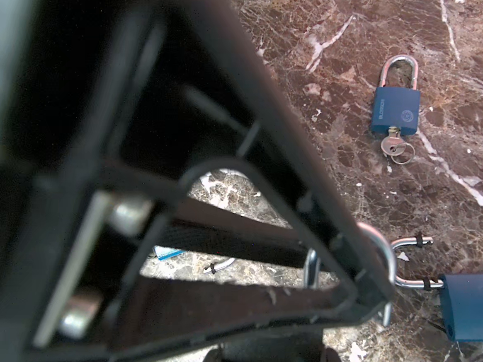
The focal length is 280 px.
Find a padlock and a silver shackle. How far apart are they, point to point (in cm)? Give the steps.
Padlock: at (396, 101), depth: about 23.8 cm
Silver shackle: at (408, 58), depth: about 25.1 cm
Difference in the image plane: about 4.4 cm
Depth difference = 25.1 - 23.8 = 1.3 cm
Distance = sqrt(difference in the image plane^2 + depth difference^2) = sqrt(4.4^2 + 1.3^2) = 4.6 cm
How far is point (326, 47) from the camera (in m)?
0.27
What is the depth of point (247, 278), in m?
0.24
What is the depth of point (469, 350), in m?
0.21
